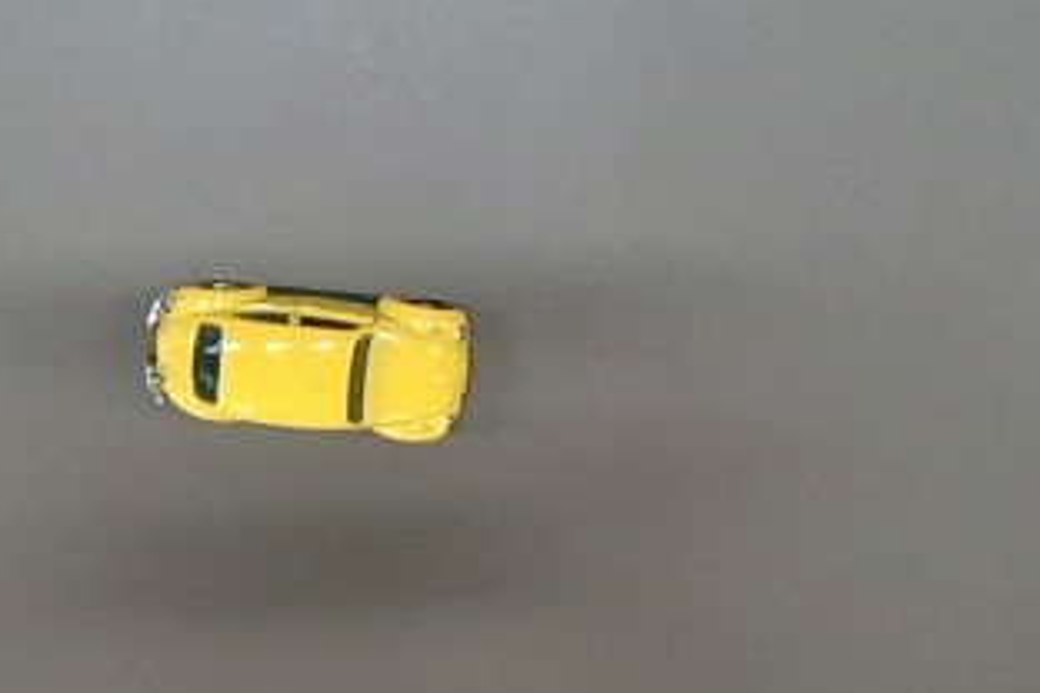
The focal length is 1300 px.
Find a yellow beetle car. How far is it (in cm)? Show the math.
Pixel: (241, 351)
Opposite edges: (151, 342), (469, 376)
Size in pixels = √((469 − 151)² + (376 − 342)²) = 320 px
True size ≈ 10.7 cm
Distance from the camera = focal length × true size ÷ size in pixels = 1300 × 10.7 ÷ 320 = 43.5 cm
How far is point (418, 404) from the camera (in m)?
0.430
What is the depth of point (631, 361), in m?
0.451
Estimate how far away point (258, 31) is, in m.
0.428
